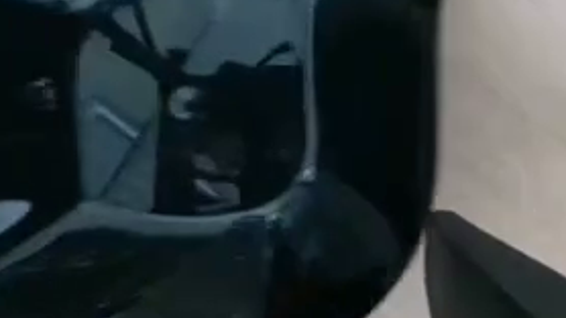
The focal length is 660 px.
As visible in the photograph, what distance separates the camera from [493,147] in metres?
0.13

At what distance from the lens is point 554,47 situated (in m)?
0.13

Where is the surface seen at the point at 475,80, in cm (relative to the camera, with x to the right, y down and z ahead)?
(3.8, -1.6, 13.2)

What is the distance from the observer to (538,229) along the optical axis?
0.450 ft

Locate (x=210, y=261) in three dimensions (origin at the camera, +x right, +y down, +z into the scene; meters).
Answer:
(-0.009, 0.013, 0.085)

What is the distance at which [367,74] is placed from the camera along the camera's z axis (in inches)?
5.18

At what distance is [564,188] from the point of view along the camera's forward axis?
135mm

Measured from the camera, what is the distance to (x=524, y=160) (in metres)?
0.13

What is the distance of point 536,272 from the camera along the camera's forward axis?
3.21 inches

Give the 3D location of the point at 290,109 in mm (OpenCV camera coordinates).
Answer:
(1, -10, 133)

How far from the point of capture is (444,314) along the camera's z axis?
0.311 ft

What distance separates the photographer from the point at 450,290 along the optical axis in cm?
9.2
